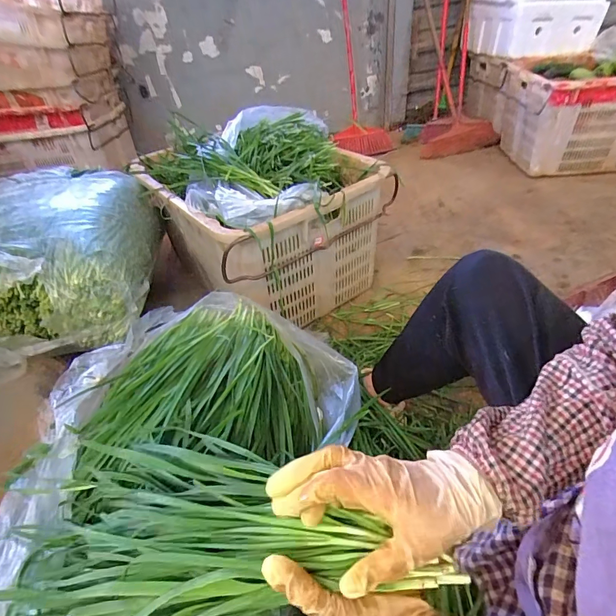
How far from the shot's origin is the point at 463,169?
1723 mm

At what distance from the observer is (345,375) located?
2.049 feet

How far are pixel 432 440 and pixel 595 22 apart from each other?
186.4cm

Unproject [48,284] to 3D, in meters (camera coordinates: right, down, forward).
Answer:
(-0.482, -0.044, 0.713)

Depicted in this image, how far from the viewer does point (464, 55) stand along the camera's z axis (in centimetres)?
196.9

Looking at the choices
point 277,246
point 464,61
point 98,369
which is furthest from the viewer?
point 464,61

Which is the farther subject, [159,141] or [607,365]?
[159,141]

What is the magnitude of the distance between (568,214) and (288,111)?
1095 millimetres

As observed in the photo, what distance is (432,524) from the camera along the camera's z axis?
0.27 m

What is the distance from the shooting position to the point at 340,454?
0.965 feet

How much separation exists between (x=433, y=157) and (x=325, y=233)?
3.878ft

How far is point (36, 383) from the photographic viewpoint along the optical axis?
2.560 ft

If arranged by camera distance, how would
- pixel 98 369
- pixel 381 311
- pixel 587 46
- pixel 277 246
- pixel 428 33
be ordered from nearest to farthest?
pixel 98 369, pixel 277 246, pixel 381 311, pixel 587 46, pixel 428 33

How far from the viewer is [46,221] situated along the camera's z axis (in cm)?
78.3

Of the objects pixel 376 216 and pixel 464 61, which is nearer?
pixel 376 216

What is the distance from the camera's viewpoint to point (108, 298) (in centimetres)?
75.7

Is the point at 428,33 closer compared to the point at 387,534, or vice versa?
the point at 387,534

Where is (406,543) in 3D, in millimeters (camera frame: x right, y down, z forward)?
(67, 160, 261)

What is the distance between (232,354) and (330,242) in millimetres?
401

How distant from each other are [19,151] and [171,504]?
160.3 cm

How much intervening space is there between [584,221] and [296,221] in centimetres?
116.3

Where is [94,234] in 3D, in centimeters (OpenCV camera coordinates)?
(-43.3, -14.8, 78.0)

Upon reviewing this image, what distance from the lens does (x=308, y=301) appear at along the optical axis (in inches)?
38.79
